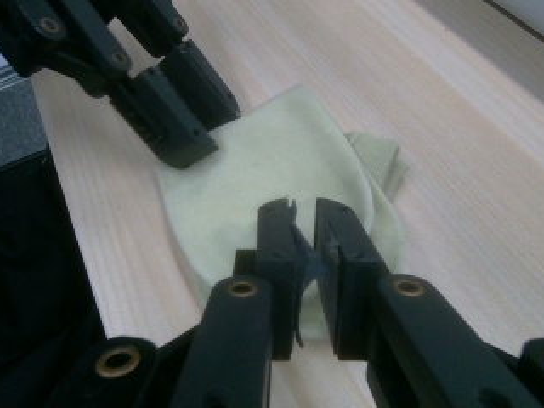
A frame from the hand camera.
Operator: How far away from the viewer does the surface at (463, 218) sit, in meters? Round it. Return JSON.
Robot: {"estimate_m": 0.15}
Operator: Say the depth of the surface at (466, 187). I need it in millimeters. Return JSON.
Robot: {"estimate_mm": 158}
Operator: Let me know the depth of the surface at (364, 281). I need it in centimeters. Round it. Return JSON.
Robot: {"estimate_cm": 7}
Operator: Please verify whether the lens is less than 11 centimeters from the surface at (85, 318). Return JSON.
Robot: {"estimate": false}
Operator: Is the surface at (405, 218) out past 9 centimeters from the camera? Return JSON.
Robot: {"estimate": true}
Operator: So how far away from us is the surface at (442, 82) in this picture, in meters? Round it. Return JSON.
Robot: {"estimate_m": 0.19}
